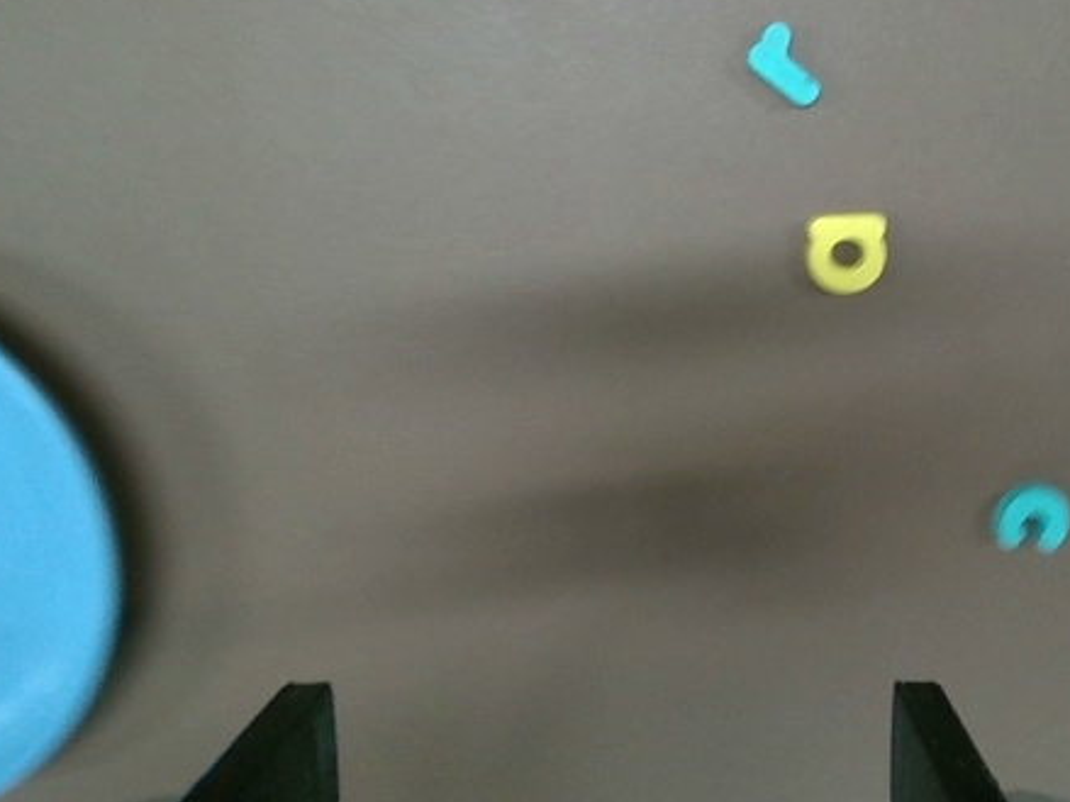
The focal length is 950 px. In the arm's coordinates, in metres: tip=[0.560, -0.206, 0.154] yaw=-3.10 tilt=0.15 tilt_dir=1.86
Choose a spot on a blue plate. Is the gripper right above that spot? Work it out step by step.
Blue plate: pixel (3, 564)
Going straight down, the gripper lands at: (627, 417)
Gap right in the picture ≈ -0.212 m
Gap up in the picture ≈ -0.043 m
Picture right, in the arm's axes = (cos(yaw), sin(yaw)) = (cos(-3.10), sin(-3.10)) = (-0.999, -0.042)
Picture up, in the arm's axes = (-sin(yaw), cos(yaw)) = (0.042, -0.999)
Move = gap right × picture right + gap up × picture up = -0.212 × (-0.999, -0.042) + (-0.043) × (0.042, -0.999) = (0.210, 0.052) m
New position = tip + move = (0.560, -0.206) + (0.210, 0.052) = (0.770, -0.154) m
Length of the move = √(0.210² + 0.052²) = 0.216 m
Lined up (within 0.02 m)? 0.216 ≥ 0.02, so no
